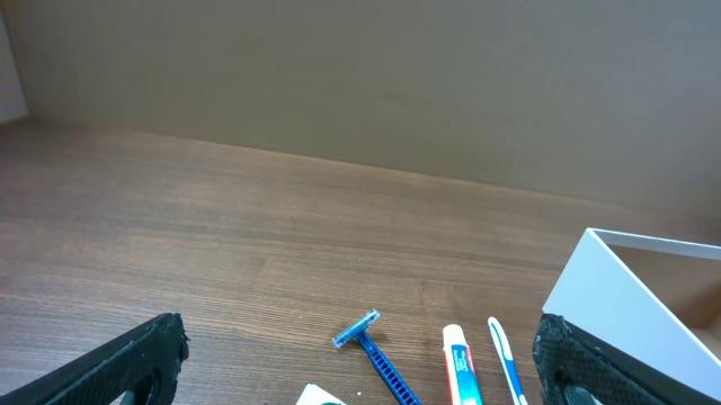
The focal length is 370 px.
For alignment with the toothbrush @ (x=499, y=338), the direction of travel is right.
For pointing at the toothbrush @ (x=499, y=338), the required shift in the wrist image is down.
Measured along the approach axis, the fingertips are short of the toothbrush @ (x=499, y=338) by 6 in.
